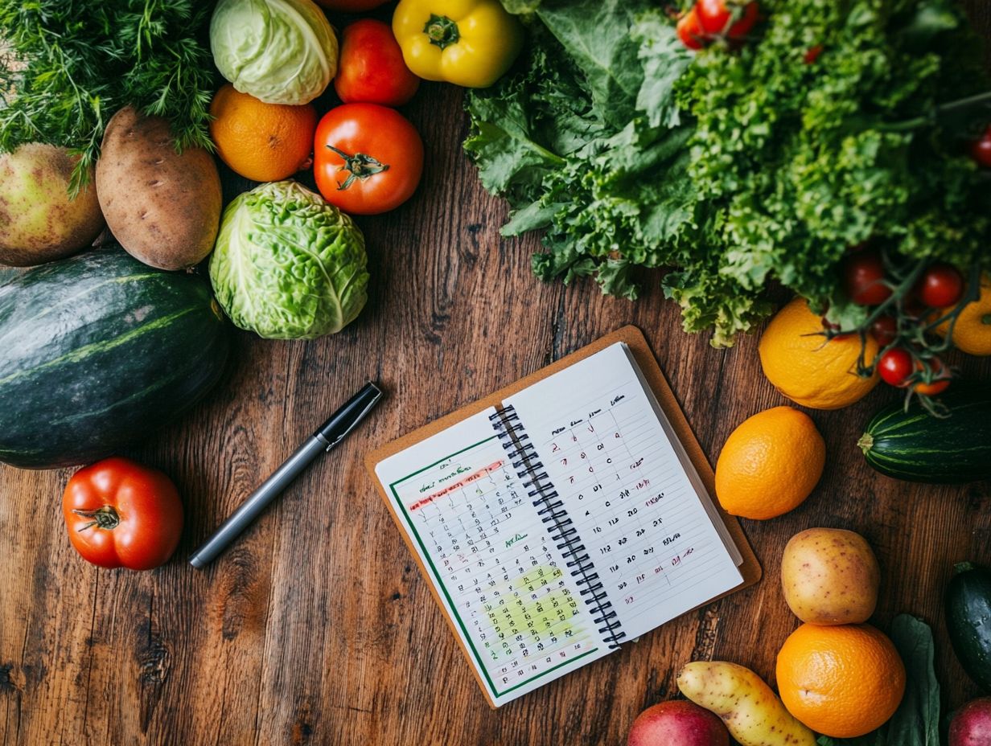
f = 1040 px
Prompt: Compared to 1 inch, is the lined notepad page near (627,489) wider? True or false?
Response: true

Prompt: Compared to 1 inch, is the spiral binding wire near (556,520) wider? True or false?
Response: false

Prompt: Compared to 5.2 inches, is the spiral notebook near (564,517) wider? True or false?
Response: true

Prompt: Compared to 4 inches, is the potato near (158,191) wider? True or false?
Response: false

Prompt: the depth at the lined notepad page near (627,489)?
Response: About 58.7 centimetres.

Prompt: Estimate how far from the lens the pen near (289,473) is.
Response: Roughly 59.2 centimetres from the viewpoint.

